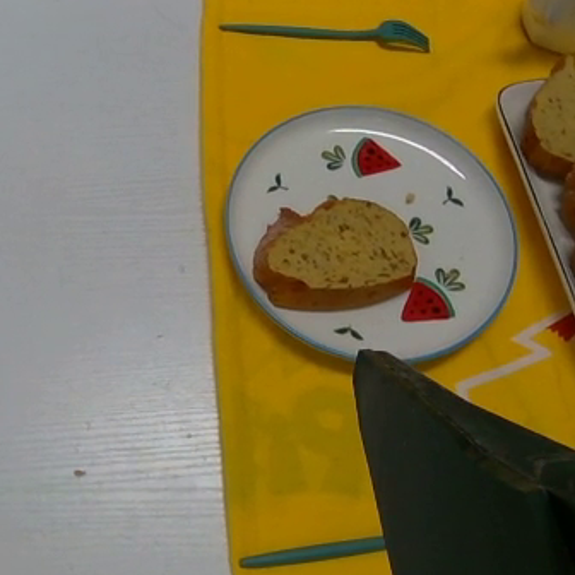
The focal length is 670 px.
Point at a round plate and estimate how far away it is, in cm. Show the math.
Pixel: (360, 153)
Endpoints: (227, 222), (515, 243)
Span in pixels = √((515 - 227)² + (243 - 222)²) = 289 px
Actual span ≈ 20.4 cm
Depth = focal length · actual span / span in pixels = 670 · 20.4 / 289 = 47.3 cm
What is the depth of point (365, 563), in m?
0.391
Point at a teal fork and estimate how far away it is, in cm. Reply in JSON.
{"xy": [394, 33], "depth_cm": 56.0}
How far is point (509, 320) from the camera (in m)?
0.457
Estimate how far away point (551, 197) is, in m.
0.487
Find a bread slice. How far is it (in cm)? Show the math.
Pixel: (336, 257)
Endpoints: (255, 254), (414, 254)
Span in pixels = 414 - 255 = 159 px
Actual span ≈ 10.6 cm
Depth = focal length · actual span / span in pixels = 670 · 10.6 / 159 = 44.7 cm
